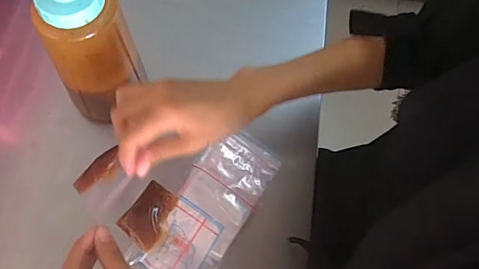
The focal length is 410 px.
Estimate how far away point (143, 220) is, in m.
0.453
